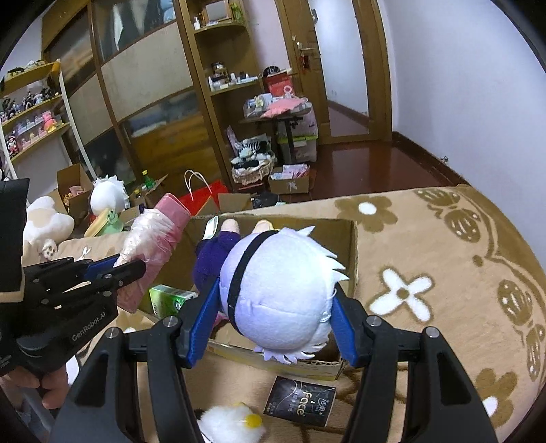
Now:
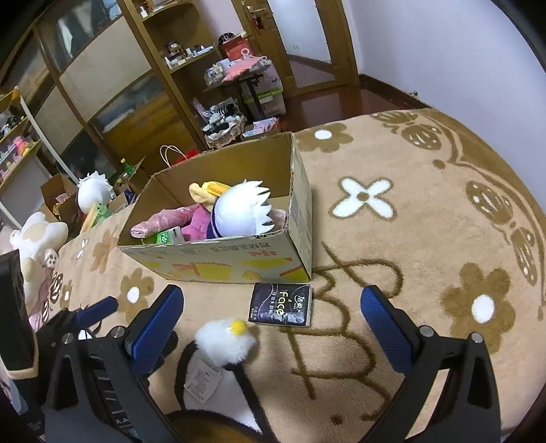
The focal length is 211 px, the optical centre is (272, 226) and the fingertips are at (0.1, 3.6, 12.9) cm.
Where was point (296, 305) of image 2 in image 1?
[318, 407]
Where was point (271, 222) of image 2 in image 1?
[325, 343]
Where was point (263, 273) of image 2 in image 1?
[289, 371]
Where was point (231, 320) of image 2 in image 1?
[245, 412]
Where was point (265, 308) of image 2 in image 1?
[284, 406]
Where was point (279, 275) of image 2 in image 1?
[307, 375]
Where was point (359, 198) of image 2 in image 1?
[399, 295]
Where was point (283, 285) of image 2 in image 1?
[307, 385]
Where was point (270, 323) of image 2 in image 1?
[286, 419]
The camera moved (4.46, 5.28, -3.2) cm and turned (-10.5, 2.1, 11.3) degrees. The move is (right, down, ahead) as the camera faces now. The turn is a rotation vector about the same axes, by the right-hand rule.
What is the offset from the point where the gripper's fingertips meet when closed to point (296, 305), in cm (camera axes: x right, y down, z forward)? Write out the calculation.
Match in image 1: (318, 407)
Lens distortion: too large to triangulate
Estimated depth ≈ 20.5 cm
Right of the camera ≈ 2.4 cm
Down from the camera ≈ 8.1 cm
From the fingertips = (right, down, depth) - fingertips = (2.4, 8.1, 20.5) - (0.1, 3.6, 12.9) = (2.3, 4.5, 7.6) cm
If I closed now, would that point be between the fingertips? no
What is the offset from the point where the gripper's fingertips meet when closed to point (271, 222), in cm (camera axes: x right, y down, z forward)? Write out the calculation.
Match in image 1: (325, 343)
Lens distortion: too large to triangulate
Estimated depth ≈ 19.0 cm
Right of the camera = (x - centre x) × depth / focal length = (271 - 272) × 19.0 / 211 = -0.1 cm
Down from the camera = (y - centre y) × depth / focal length = (222 - 226) × 19.0 / 211 = -0.4 cm
From the fingertips = (right, down, depth) - fingertips = (-0.1, -0.4, 19.0) - (0.1, 3.6, 12.9) = (-0.2, -4.0, 6.1) cm
If I closed now, would that point be between the fingertips? no
